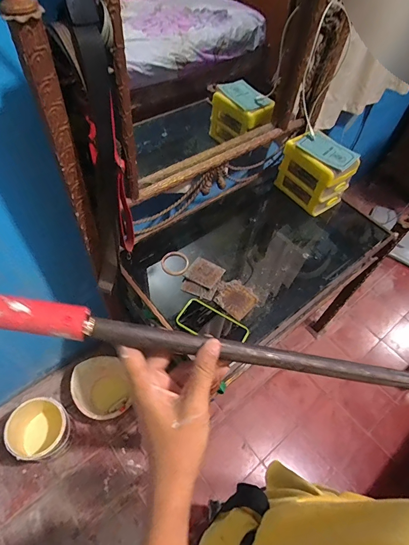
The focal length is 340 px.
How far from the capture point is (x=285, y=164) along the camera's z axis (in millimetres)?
989

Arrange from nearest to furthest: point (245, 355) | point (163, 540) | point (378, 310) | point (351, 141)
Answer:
point (163, 540)
point (245, 355)
point (378, 310)
point (351, 141)

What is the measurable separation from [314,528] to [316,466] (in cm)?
109.4

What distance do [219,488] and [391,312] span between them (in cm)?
111.0

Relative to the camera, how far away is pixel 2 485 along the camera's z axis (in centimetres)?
110.7

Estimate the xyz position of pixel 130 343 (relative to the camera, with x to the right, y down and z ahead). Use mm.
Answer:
(-65, 63, 298)

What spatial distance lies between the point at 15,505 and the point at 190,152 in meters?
1.32

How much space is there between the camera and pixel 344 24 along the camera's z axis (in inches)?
32.30

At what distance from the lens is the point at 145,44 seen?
1.72m

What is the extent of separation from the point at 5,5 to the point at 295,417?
1.41 meters

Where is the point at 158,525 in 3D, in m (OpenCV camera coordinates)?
(-0.034, 0.189, 0.251)

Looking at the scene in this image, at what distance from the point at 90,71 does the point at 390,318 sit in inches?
62.01

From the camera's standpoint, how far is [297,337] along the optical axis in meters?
1.51

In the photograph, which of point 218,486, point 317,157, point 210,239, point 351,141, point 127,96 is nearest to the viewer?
point 127,96

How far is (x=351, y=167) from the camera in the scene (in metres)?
0.91

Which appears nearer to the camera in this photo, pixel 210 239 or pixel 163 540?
pixel 163 540

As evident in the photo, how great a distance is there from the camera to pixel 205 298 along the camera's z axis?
812mm

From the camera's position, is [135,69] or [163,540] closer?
[163,540]

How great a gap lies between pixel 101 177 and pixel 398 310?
4.983 ft

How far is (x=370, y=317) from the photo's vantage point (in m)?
1.59

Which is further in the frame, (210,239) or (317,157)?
(210,239)

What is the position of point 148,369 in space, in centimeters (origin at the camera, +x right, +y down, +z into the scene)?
(-4.9, 8.5, 29.4)

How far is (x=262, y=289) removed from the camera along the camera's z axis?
0.84 metres
